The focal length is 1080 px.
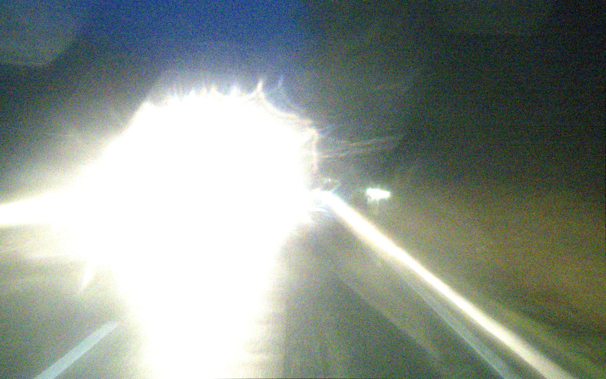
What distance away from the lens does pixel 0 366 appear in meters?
8.73

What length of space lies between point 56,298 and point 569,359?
751 centimetres

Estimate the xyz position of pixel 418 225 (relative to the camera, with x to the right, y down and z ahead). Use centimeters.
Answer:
(332, 112, 3040)

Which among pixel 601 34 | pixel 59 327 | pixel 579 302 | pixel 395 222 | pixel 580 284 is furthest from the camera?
pixel 395 222

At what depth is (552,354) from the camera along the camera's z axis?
896cm

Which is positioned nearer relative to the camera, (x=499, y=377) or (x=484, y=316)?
(x=499, y=377)

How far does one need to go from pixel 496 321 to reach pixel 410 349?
1534 mm

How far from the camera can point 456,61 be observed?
43439 millimetres

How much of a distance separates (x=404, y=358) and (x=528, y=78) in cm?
2208

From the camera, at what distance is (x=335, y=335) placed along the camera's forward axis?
10755 mm

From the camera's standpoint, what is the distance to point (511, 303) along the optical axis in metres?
12.7

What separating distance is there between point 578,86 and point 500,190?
440 cm

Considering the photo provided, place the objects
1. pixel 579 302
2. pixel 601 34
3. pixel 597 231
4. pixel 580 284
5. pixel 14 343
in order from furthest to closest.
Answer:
pixel 601 34, pixel 597 231, pixel 580 284, pixel 579 302, pixel 14 343

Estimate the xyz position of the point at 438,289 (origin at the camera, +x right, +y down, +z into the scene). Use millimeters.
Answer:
(1850, 1389, 14534)

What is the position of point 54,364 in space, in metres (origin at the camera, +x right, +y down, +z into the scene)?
(-2.03, 1.46, 8.91)

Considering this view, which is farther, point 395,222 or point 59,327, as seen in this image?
point 395,222

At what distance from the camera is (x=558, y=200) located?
65.5ft

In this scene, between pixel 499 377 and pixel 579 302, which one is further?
pixel 579 302

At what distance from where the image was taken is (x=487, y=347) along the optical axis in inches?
390

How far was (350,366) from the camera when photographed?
8.86 meters

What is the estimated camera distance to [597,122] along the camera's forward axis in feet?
74.4

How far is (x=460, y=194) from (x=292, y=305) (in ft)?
67.9

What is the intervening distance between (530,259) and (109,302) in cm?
694
